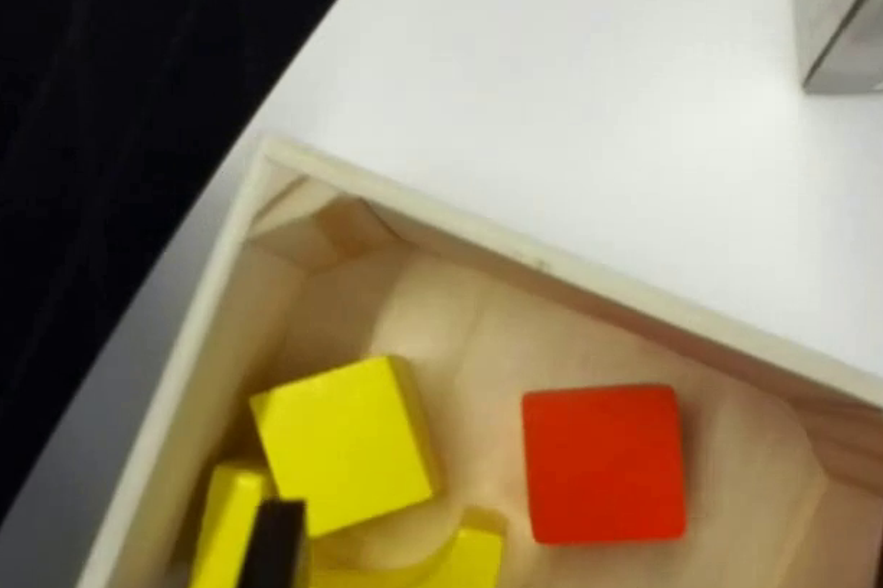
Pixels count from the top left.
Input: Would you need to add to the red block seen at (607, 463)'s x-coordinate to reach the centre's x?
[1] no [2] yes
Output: [1]
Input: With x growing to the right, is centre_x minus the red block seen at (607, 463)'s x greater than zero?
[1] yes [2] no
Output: [2]
